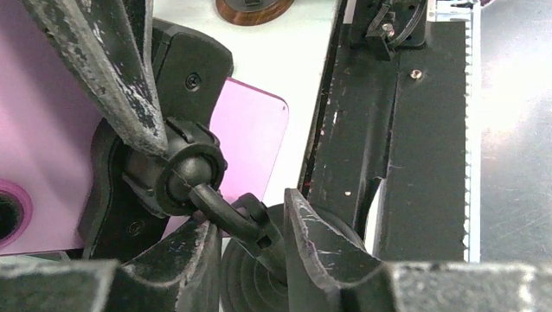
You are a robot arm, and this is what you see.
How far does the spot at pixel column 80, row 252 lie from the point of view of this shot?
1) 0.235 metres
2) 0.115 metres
2
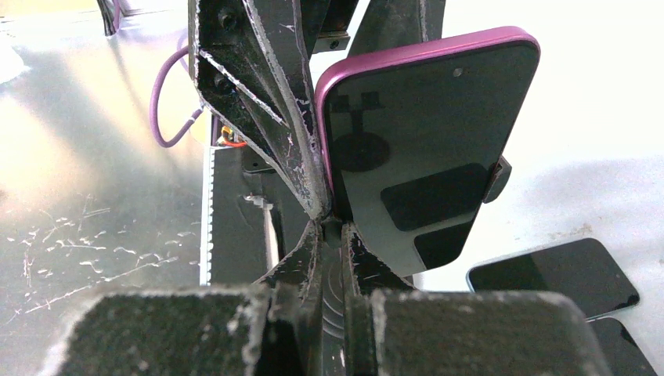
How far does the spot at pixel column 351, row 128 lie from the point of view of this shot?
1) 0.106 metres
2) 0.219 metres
1
